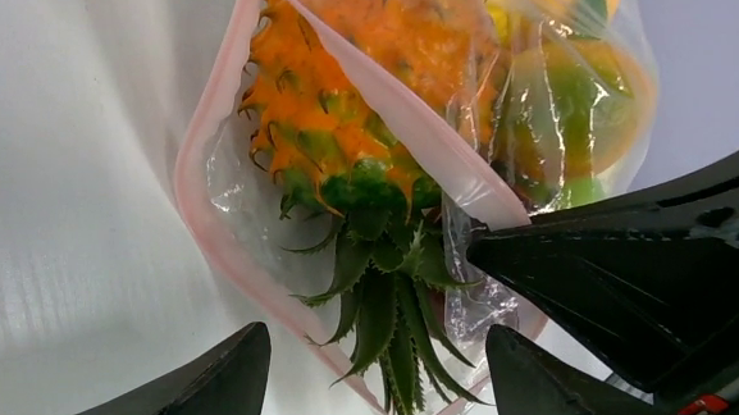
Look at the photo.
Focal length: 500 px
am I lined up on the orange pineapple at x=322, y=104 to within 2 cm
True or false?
False

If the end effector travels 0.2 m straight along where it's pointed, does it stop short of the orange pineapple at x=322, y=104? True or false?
False

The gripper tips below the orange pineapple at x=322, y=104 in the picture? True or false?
True

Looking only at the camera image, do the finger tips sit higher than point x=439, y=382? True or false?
True

